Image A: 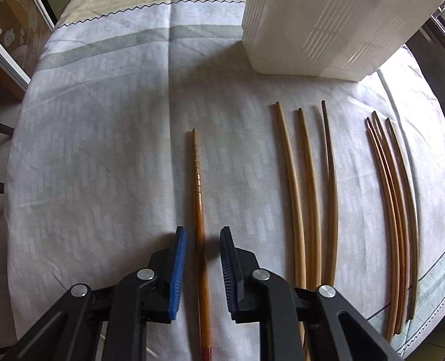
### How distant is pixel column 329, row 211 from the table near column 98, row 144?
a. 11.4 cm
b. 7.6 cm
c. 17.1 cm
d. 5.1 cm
c. 17.1 cm

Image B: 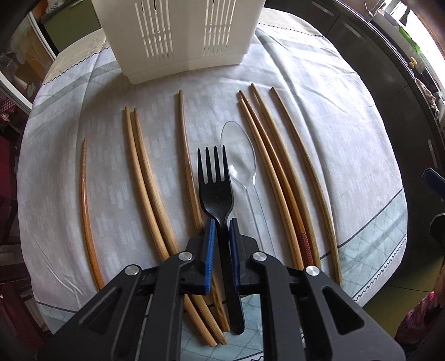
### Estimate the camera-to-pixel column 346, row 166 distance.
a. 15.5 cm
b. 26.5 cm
a. 15.5 cm

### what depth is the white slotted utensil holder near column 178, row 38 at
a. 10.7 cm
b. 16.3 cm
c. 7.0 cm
a. 10.7 cm

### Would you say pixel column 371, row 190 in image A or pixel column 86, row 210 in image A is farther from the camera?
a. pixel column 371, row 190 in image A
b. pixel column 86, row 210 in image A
a. pixel column 371, row 190 in image A

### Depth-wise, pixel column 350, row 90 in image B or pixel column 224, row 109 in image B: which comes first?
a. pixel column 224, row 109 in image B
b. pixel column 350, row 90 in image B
a. pixel column 224, row 109 in image B

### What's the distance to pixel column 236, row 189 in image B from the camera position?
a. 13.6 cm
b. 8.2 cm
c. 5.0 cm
a. 13.6 cm

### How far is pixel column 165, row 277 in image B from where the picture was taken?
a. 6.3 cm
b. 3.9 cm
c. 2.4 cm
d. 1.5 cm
a. 6.3 cm

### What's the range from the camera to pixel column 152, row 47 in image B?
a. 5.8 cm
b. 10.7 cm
b. 10.7 cm

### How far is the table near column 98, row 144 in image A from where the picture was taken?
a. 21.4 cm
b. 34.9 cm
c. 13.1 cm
c. 13.1 cm

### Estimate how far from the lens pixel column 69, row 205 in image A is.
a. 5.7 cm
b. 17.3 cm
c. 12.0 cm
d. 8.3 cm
c. 12.0 cm

